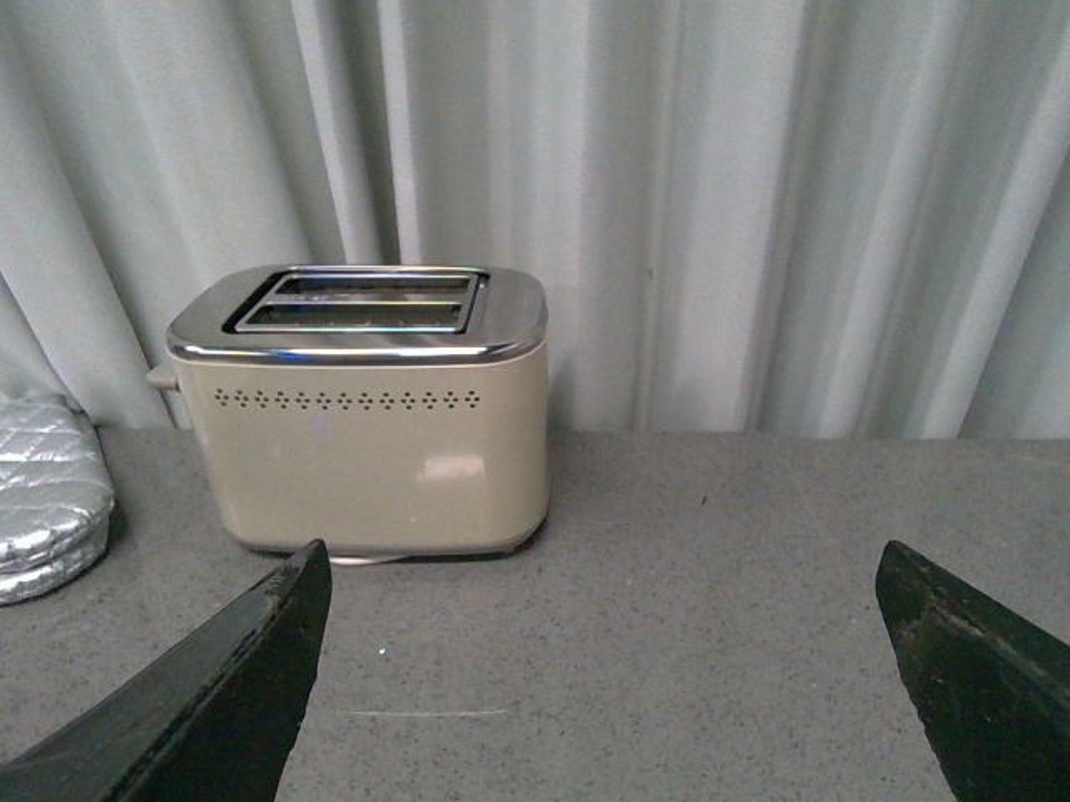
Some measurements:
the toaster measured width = 237 mm
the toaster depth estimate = 422 mm
